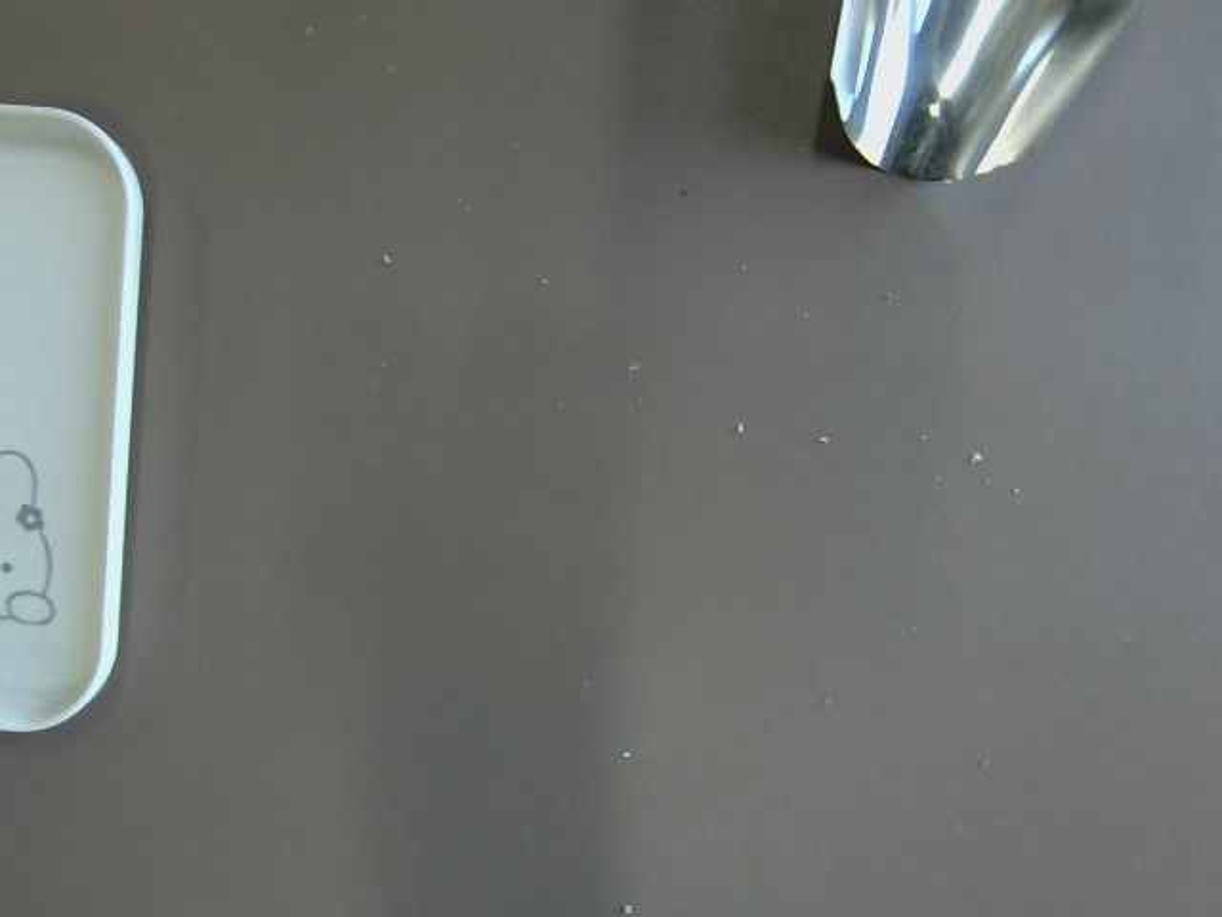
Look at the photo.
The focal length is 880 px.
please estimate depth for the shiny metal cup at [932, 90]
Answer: roughly 28.1 centimetres
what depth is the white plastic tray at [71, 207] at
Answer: roughly 31.8 centimetres
